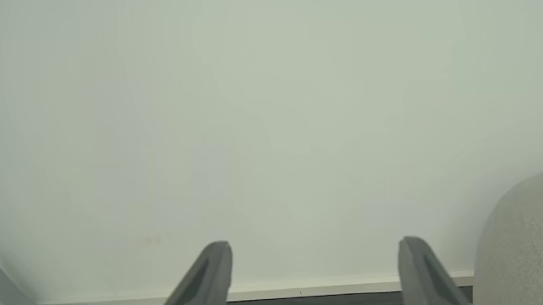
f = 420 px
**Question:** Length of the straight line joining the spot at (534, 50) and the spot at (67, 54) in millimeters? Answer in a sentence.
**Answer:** The estimated distance from the spot at (67, 54) to the spot at (534, 50) is 646 mm.

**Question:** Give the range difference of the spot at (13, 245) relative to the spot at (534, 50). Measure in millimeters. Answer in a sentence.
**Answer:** Subtracting the depth of the spot at (534, 50) from that of the spot at (13, 245) gives 389 mm.

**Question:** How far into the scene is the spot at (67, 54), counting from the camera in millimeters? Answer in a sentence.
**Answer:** In this image, the depth of the spot at (67, 54) is roughly 663 mm.

